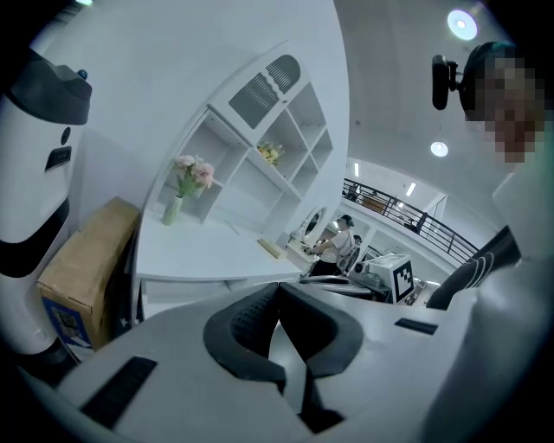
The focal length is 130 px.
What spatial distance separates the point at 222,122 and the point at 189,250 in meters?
0.584

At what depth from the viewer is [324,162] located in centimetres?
122.6

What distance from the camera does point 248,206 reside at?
3.835 feet

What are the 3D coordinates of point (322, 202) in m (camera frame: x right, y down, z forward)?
(0.756, -0.325, 2.143)

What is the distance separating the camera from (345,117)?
1.531 meters

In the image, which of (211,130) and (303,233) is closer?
(211,130)

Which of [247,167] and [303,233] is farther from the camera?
[303,233]

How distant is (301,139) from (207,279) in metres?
1.053

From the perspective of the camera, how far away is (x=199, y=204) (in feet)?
2.451

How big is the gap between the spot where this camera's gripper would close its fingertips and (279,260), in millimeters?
940

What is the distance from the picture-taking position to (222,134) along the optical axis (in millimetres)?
642

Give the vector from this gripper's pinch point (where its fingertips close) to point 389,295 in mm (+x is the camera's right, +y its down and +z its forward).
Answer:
(153, 55, 30)

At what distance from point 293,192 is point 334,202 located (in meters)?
1.774

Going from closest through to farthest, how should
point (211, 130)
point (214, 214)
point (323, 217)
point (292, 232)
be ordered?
point (211, 130) → point (214, 214) → point (292, 232) → point (323, 217)

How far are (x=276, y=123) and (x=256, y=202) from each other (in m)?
0.692

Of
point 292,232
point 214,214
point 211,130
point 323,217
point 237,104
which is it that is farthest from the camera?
point 323,217

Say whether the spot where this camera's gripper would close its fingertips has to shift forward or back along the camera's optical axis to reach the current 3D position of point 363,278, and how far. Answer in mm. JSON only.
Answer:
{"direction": "forward", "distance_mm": 77}

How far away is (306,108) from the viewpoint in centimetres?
90.5

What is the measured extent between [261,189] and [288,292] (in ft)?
3.800

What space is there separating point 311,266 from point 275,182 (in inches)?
51.93

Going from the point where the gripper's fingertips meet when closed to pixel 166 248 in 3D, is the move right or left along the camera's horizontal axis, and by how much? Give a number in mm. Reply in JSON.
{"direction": "left", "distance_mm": 379}

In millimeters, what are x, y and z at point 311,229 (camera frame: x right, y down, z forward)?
(593, 155, 2285)

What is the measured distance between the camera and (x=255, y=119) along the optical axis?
0.580 meters

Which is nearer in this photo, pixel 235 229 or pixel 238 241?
pixel 238 241

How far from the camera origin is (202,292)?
49.6cm

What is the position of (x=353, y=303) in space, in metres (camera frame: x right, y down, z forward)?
(0.046, 0.050, 0.066)

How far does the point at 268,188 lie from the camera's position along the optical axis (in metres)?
1.240
